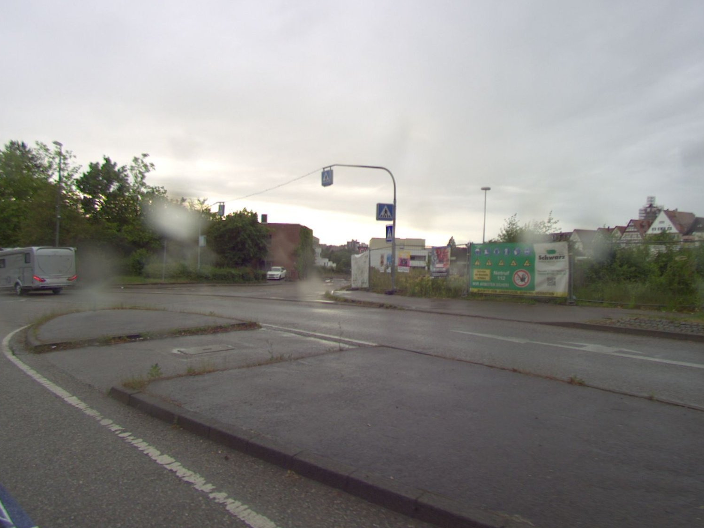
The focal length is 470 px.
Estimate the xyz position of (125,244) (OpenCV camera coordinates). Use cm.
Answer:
(-2164, -182, 4508)

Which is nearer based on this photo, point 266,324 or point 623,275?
point 266,324

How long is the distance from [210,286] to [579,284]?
92.2ft

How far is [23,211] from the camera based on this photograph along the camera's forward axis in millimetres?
41467

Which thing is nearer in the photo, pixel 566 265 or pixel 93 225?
pixel 566 265

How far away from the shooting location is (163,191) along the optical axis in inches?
1706

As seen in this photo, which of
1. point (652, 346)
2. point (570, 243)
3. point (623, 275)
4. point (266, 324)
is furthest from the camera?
point (623, 275)

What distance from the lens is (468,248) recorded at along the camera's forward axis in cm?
1677

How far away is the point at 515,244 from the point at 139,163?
36386 millimetres

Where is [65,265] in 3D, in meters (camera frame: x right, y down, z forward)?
(-15.88, 0.09, 26.31)

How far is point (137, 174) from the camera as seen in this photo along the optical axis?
41.8 metres

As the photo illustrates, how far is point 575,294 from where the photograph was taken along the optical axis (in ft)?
48.9

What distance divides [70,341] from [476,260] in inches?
493

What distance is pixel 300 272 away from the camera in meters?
64.8

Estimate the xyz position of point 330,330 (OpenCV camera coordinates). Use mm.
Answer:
(-465, 1426, 10413)

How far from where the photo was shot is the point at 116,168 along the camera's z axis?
138ft

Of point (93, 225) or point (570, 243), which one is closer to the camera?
point (570, 243)

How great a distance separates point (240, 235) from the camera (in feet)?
137

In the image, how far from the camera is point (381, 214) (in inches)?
815

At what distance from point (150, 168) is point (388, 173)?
27712mm

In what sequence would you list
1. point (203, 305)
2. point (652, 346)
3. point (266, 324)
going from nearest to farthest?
point (652, 346)
point (266, 324)
point (203, 305)

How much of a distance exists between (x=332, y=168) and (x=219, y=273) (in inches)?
712

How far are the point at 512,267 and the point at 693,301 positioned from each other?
5048 mm
